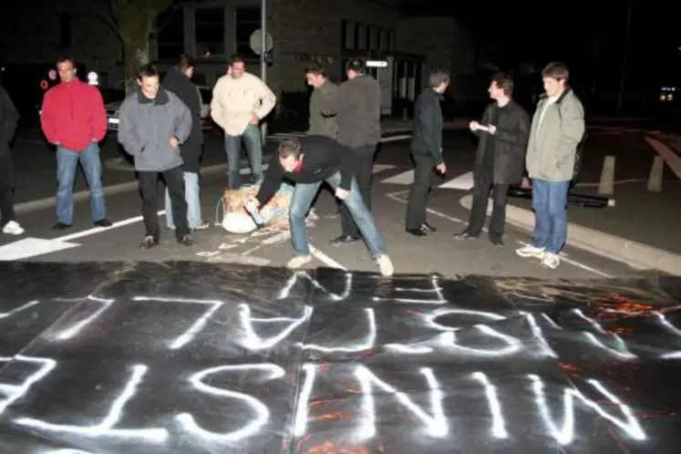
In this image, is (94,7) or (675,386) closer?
(675,386)

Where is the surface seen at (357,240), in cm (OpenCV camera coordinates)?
(20, 15, 779)

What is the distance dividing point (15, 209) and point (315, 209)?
4.10m

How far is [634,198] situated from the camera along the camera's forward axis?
35.2 feet

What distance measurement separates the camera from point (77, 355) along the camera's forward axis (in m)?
4.41

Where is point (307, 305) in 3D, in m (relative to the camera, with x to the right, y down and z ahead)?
(-0.26, 0.64, 5.48)

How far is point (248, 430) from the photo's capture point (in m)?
3.54

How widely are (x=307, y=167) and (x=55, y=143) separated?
3389mm

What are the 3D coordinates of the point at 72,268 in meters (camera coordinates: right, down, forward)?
(-2.50, 0.39, 6.34)

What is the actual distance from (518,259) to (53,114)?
17.6ft

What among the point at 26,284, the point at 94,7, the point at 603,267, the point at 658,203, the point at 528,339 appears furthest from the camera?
the point at 94,7

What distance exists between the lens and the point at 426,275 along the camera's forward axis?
251 inches

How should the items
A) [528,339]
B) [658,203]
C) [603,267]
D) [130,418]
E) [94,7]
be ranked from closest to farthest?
[130,418] → [528,339] → [603,267] → [658,203] → [94,7]

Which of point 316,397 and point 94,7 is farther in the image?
point 94,7

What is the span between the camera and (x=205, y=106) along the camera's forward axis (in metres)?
20.2

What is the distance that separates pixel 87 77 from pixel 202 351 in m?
21.8

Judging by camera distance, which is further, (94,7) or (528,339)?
(94,7)

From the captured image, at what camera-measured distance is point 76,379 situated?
4.08m

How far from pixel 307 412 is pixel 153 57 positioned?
2891 centimetres

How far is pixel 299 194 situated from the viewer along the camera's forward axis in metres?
6.40

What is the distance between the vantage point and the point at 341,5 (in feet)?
106

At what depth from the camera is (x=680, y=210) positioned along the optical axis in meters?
9.76

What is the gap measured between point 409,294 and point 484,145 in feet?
8.13
